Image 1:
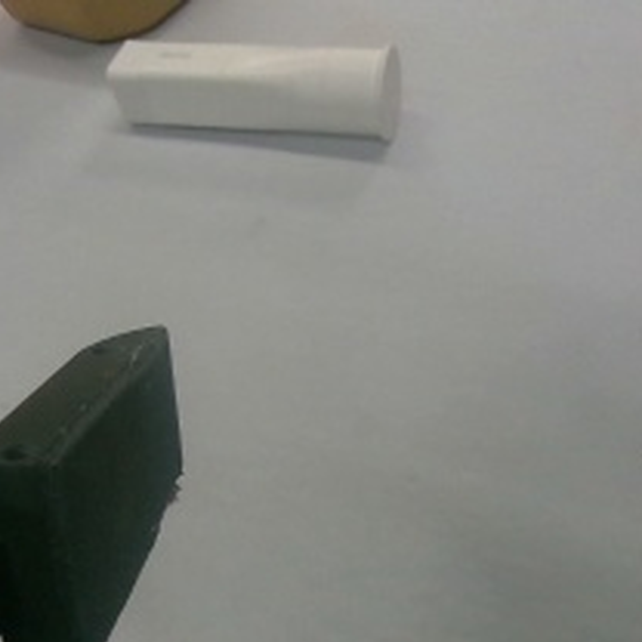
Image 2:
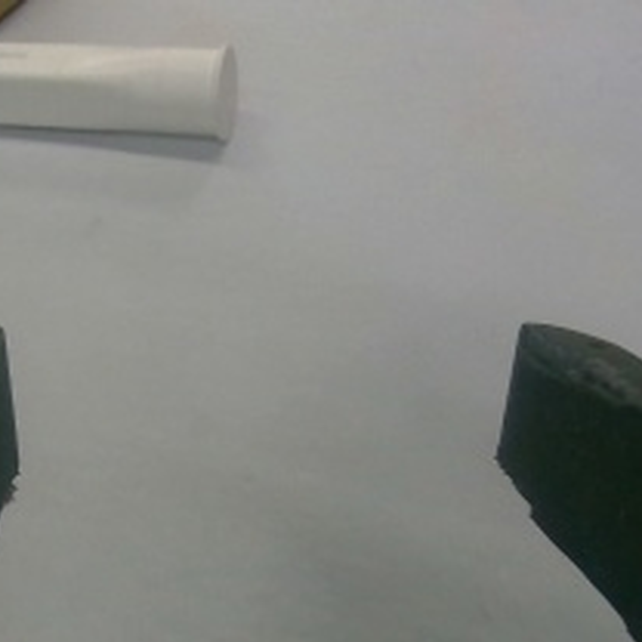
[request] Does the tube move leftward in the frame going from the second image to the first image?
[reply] no
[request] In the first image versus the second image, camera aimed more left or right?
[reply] left
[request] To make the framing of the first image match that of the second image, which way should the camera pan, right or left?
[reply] right
